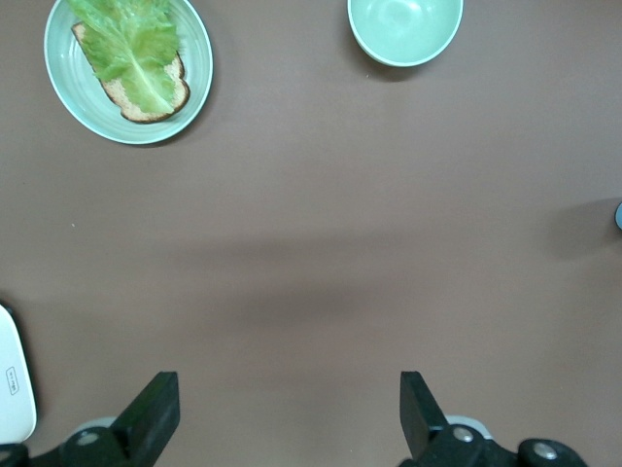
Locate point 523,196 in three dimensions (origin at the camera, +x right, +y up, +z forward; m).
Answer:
(0.300, 0.060, 0.537)

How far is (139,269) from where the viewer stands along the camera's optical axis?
0.536 metres

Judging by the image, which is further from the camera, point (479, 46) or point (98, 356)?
point (98, 356)

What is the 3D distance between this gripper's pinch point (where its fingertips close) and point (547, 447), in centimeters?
9.9

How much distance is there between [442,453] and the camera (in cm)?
9.6

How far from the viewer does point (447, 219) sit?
0.539m

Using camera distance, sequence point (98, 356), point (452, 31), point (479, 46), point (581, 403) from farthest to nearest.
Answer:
point (581, 403) > point (98, 356) > point (479, 46) > point (452, 31)

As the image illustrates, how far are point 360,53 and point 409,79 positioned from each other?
0.074 meters

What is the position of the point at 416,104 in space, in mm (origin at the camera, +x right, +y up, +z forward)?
(138, 179, 505)

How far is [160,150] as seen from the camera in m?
0.504

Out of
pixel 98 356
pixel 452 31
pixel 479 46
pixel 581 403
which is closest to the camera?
pixel 452 31

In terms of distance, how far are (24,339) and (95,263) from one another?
0.163m

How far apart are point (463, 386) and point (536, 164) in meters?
0.355

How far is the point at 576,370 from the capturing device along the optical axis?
598 millimetres

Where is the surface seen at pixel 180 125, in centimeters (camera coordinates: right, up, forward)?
(-17.0, 14.3, 47.8)

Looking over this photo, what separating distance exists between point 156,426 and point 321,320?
17.39 inches

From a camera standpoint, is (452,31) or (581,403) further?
(581,403)

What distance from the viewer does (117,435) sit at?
111 millimetres

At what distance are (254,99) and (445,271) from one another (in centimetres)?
36.4

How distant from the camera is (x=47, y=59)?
1.482 feet

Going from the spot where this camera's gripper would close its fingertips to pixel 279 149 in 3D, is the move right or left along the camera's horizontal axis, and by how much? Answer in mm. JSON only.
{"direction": "left", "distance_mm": 37}

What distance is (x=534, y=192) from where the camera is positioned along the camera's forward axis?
0.536 metres

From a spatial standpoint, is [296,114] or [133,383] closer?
[296,114]

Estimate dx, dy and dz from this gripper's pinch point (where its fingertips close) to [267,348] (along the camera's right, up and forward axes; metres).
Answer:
(-0.060, -0.105, 0.404)

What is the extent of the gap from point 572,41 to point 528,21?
0.220 feet

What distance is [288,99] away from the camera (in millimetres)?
498

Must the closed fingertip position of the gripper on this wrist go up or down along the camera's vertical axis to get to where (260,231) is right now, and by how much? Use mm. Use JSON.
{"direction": "up", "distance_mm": 72}
